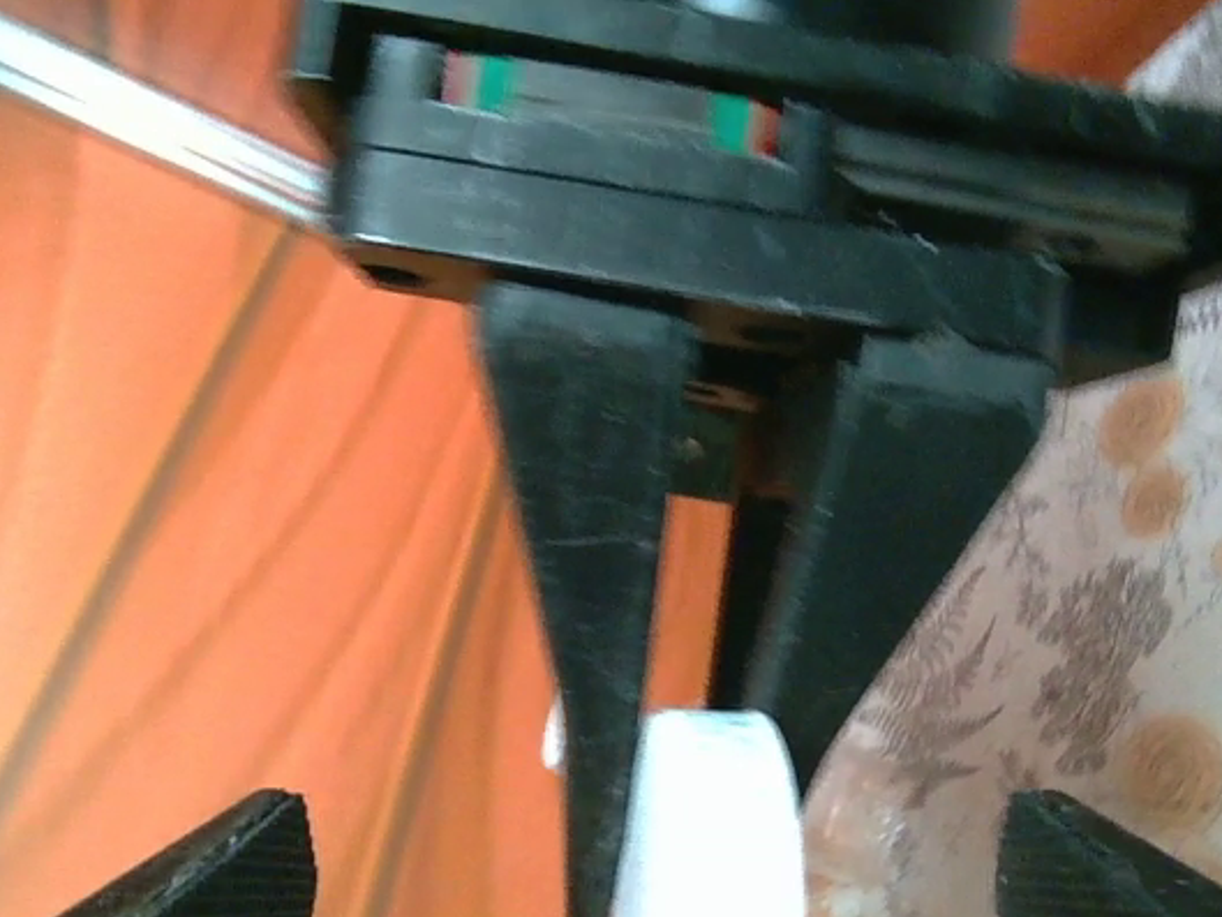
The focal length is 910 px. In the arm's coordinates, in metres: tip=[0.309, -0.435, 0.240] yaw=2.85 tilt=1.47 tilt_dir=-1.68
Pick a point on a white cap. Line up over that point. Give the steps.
White cap: pixel (705, 897)
Going straight down, the gripper lands at: (655, 837)
Error right in the image ≈ 0.011 m
Error up in the image ≈ -0.013 m
Image right, in the arm's axes = (cos(yaw), sin(yaw)) = (cos(2.85), sin(2.85)) = (-0.958, 0.287)
Image up, in the arm's axes = (-sin(yaw), cos(yaw)) = (-0.287, -0.958)
Move = error right * image right + error up * image up = 0.011 * (-0.958, 0.287) + (-0.013) * (-0.287, -0.958) = (-0.007, 0.016) m
New position = tip + move = (0.309, -0.435) + (-0.007, 0.016) = (0.302, -0.419) m
Length of the move = sqrt((-0.007)^2 + 0.016^2) = 0.017 m
Lined up before moving (within 0.02 m)? 0.017 < 0.02, so yes
